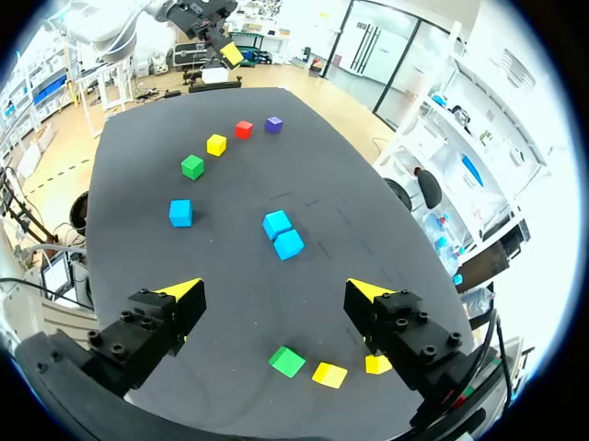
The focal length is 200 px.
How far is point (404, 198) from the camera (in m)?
1.107
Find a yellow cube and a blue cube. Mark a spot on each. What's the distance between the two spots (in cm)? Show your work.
Yellow cube: pixel (329, 376), depth ≈ 17.4 cm
Blue cube: pixel (289, 243), depth ≈ 26.8 cm
Gap across the image ≈ 16.9 cm
Depth gap = 26.8 − 17.4 = 9.4 cm
Total distance = √(gap across the image² + depth gap²) = √(16.9² + 9.4²) = 19.3 cm
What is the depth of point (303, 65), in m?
3.330
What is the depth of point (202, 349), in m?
0.186
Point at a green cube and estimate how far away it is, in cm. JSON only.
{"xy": [285, 360], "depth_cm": 18.0}
